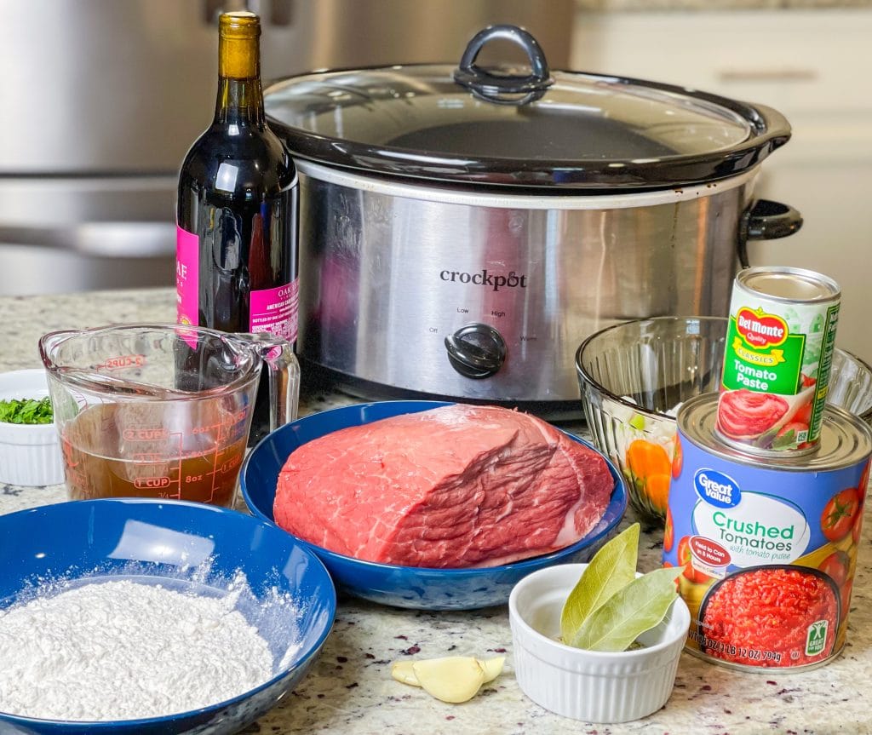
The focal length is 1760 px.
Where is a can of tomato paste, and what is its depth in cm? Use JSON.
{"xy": [777, 359], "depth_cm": 89.1}
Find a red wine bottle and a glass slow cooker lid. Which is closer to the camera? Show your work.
Red wine bottle: at (239, 210), depth ≈ 109.9 cm
Glass slow cooker lid: at (518, 126), depth ≈ 123.8 cm
Comparison: 109.9 < 123.8
Closer: red wine bottle
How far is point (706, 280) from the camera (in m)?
1.210
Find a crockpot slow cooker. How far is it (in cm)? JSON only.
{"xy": [509, 218], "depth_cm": 114.2}
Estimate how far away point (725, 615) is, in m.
0.933
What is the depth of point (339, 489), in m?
0.986
